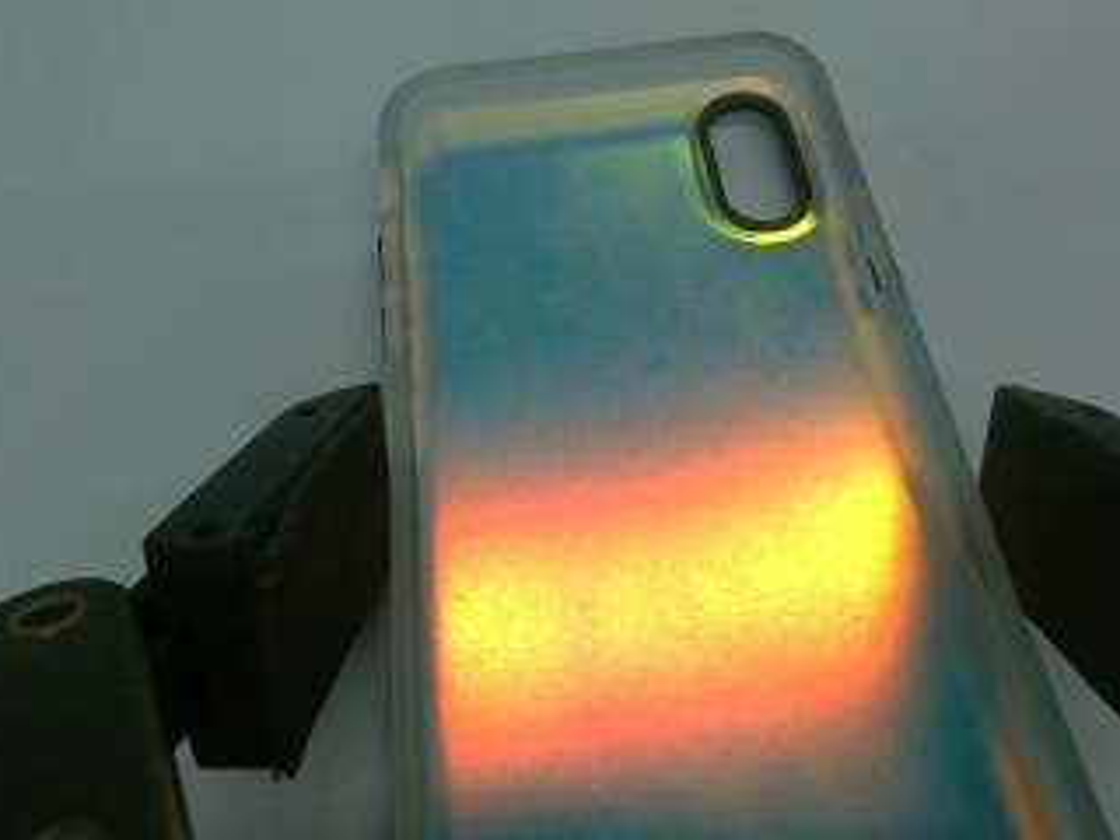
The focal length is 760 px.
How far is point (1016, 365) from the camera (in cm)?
11.6
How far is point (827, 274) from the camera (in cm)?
9.8
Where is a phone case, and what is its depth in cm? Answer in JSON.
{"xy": [715, 649], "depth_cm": 7.8}
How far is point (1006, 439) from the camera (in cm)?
8.5
